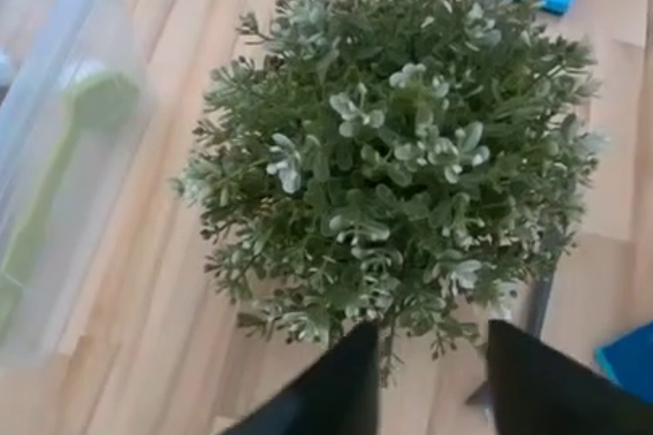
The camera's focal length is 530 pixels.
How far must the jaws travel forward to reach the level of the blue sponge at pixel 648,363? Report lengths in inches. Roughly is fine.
approximately 9 in
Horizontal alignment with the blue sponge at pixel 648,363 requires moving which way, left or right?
right
